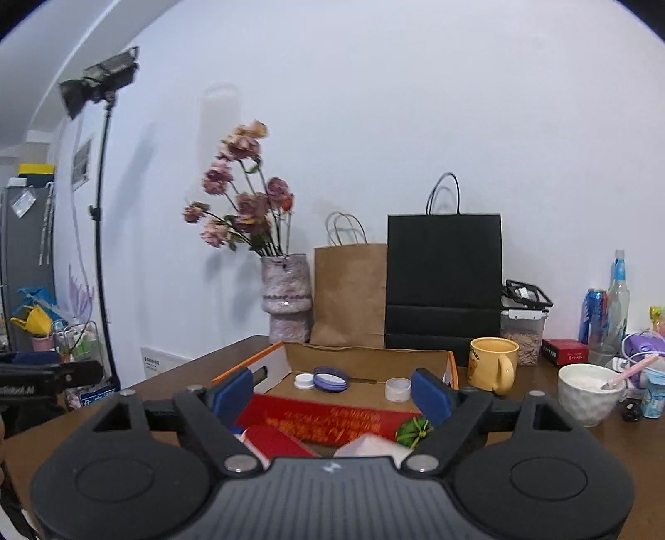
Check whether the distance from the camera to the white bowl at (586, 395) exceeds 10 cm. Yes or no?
yes
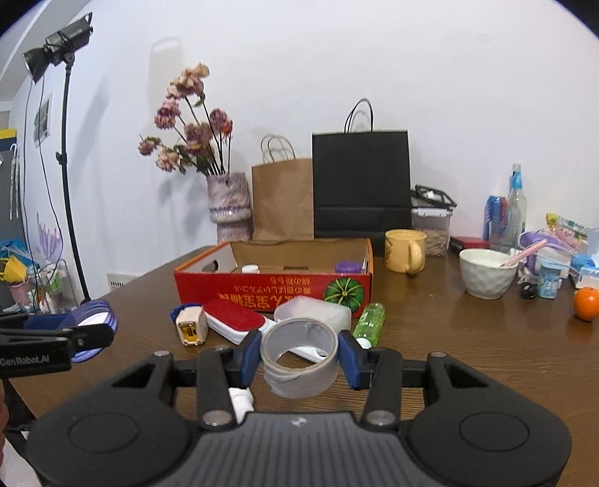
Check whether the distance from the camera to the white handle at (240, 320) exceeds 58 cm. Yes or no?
no
